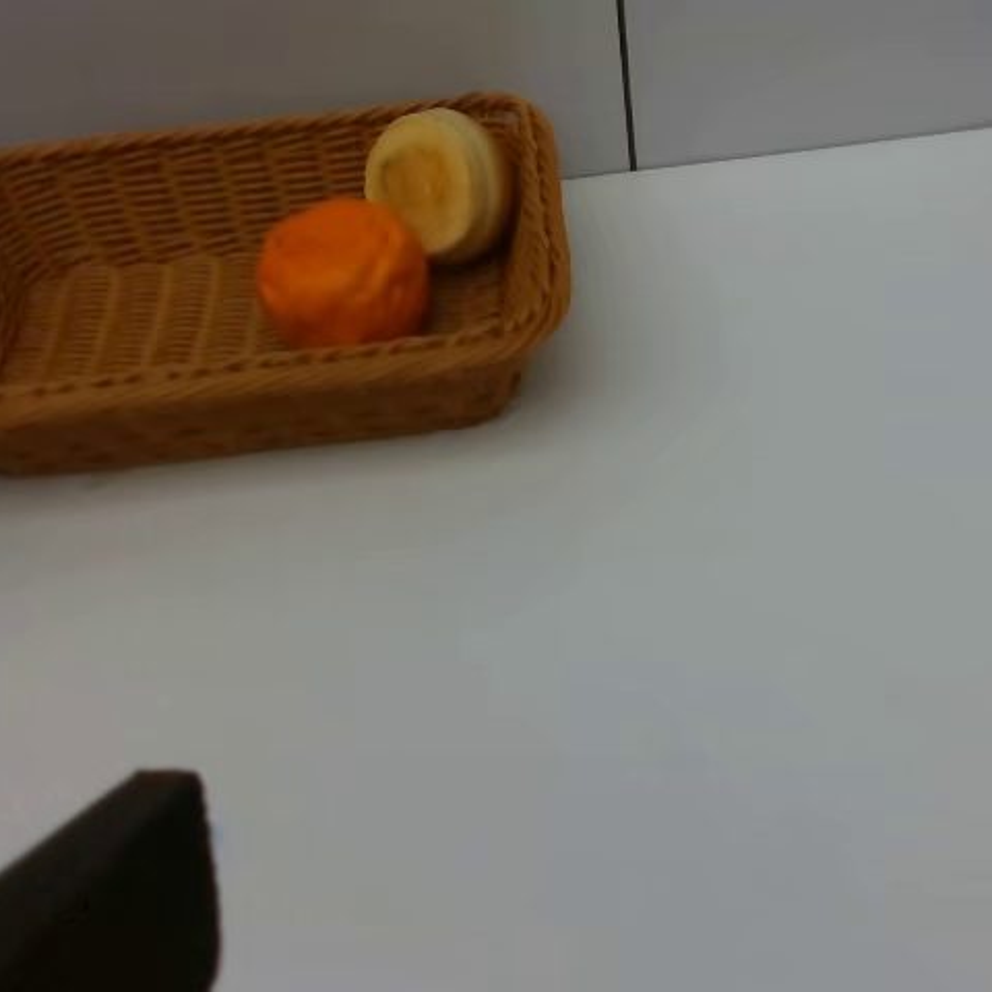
Is the fruit seen at column 342, row 269 still farther away than 68 cm along the line the tool tip is pointing?
no
The fruit seen at column 342, row 269 - right of the hand or not?
no
